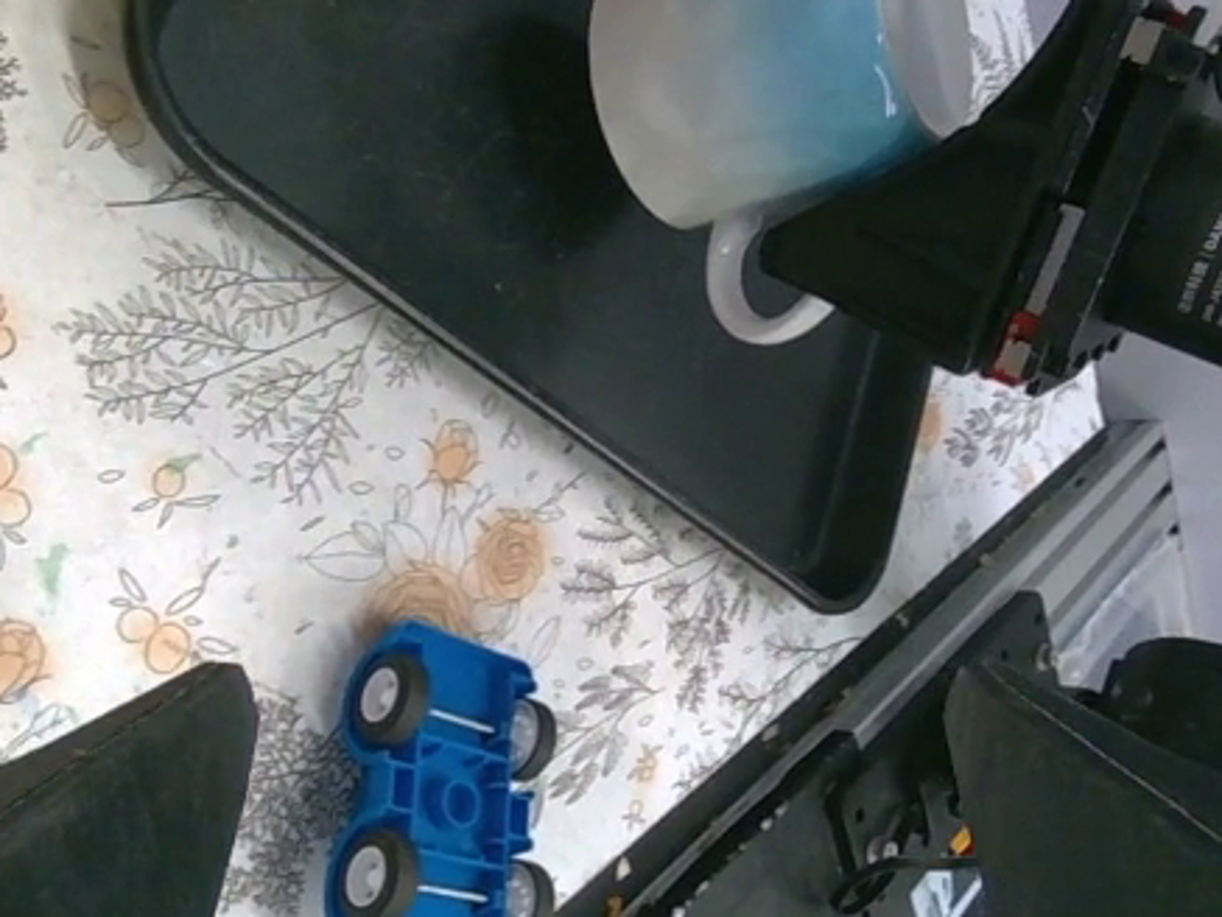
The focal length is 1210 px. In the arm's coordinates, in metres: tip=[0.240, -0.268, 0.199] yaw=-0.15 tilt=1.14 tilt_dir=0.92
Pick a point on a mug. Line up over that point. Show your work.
Mug: pixel (778, 34)
Spot straight below the gripper: (35, 628)
Error right in the image: about 0.158 m
Error up in the image: about 0.163 m
Image right, in the arm's axes = (cos(yaw), sin(yaw)) = (cos(-0.15), sin(-0.15)) = (0.989, -0.149)
Image up, in the arm's axes = (-sin(yaw), cos(yaw)) = (0.149, 0.989)
Move = error right * image right + error up * image up = 0.158 * (0.989, -0.149) + 0.163 * (0.149, 0.989) = (0.181, 0.138) m
Target = tip + move = (0.240, -0.268) + (0.181, 0.138) = (0.421, -0.130) m
Distance to move = sqrt(0.181^2 + 0.138^2) = 0.228 m
Already lined up (within 0.02 m)? 0.228 >= 0.02, so no
